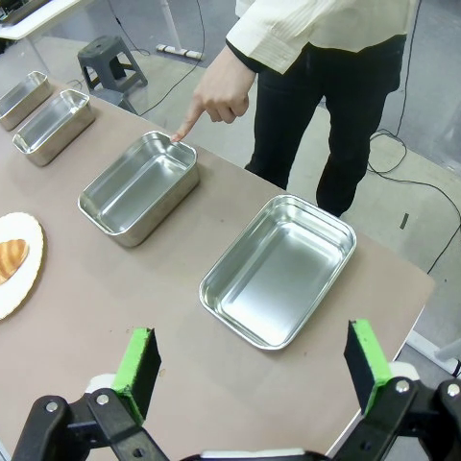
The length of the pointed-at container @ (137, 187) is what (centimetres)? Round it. 19 centimetres
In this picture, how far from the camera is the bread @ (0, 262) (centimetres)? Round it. 50 centimetres
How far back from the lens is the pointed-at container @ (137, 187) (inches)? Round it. 22 inches
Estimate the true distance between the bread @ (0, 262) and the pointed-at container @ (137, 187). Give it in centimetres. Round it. 28 centimetres
